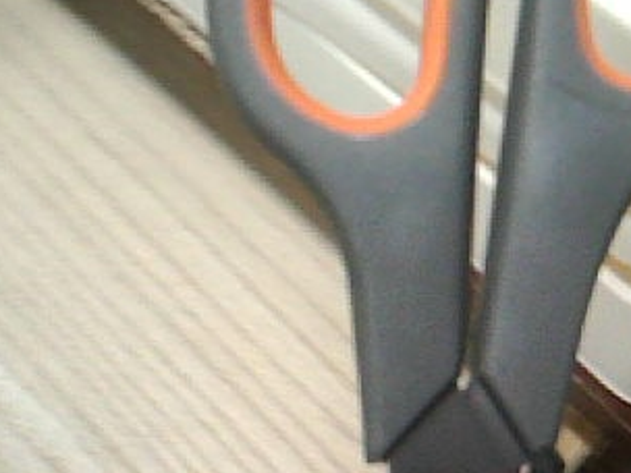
Where along the depth axis is pixel (13, 198), counting from the camera? Roughly is fine. Reply in plain English.
Relative to the camera, pixel (13, 198) sits at a depth of 38cm.
Depth reading at pixel (140, 283)? Roughly is fine. Reply in plain English.
The distance between the lens and pixel (140, 283) is 36cm.
Pixel (295, 409) closer than pixel (434, 5)? (Y/N)
N
Range to pixel (69, 287)? Roughly is fine. Reply in plain English.
In camera coordinates, pixel (69, 287) has a depth of 36cm.
Camera distance of pixel (40, 256)? Roughly is fine. Reply in plain English.
The depth of pixel (40, 256) is 36cm.
Where along the depth axis is pixel (57, 343), counting from the camera? Roughly is fine. Reply in plain English.
The camera is separated from pixel (57, 343) by 35cm.
